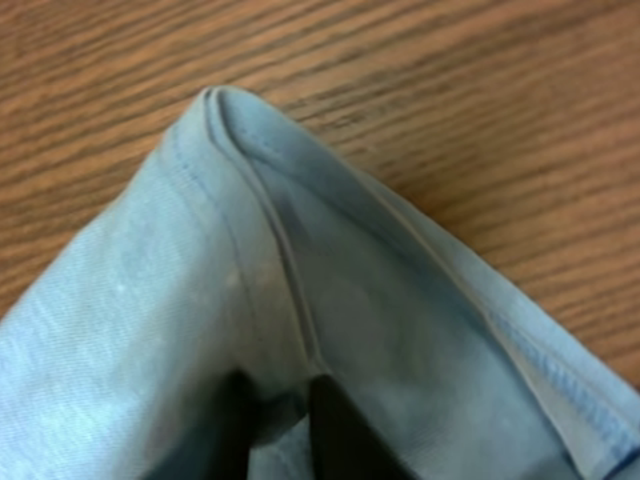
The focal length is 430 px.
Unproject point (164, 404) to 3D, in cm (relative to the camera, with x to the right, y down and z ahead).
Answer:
(-3.8, 4.0, 10.2)

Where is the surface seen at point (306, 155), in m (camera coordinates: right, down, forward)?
(-0.003, -0.020, 0.101)

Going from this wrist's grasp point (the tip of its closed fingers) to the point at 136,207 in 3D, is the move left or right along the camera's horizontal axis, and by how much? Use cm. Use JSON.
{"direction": "left", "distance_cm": 3.5}

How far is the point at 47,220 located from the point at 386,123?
94 mm

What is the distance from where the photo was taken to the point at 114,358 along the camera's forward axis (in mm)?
103

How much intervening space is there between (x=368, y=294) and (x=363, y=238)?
1.4 cm

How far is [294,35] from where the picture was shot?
0.352 feet

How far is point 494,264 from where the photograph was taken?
0.110 metres

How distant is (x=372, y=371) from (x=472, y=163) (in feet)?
0.184

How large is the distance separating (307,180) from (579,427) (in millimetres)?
85

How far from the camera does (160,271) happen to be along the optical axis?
3.98 inches

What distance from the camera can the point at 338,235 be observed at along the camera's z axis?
0.105 meters

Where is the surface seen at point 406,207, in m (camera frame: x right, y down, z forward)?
(0.020, -0.008, 0.107)

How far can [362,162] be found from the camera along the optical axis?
109 millimetres

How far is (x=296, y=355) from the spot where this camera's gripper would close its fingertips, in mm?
11

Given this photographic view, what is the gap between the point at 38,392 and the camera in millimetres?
104

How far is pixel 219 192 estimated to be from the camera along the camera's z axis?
0.098 m

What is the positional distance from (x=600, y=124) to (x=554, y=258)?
0.108ft

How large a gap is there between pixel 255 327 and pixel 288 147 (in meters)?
0.042

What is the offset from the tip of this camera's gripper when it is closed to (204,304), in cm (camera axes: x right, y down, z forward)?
(-1.8, -1.9, 0.5)

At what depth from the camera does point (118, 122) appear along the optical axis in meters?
0.110
